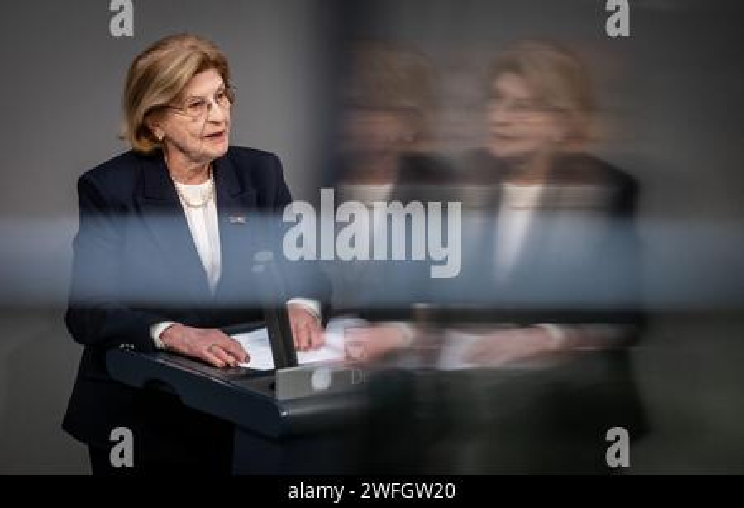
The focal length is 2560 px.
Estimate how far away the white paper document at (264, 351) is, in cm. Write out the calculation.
Edges: (233, 338), (343, 330)
Real size across the line of sight ≈ 24.0 cm
Apparent size = sqrt((343 - 233)^2 + (338 - 330)^2) = 110 px
Distance from the camera = focal length * real size / apparent size = 2560 * 24.0 / 110 = 558.5 cm
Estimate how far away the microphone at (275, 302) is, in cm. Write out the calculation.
Edges: (262, 250), (287, 368)
Real size across the line of sight ≈ 24.6 cm
Apparent size = sqrt((287 - 262)^2 + (368 - 250)^2) = 121 px
Distance from the camera = focal length * real size / apparent size = 2560 * 24.6 / 121 = 520.5 cm
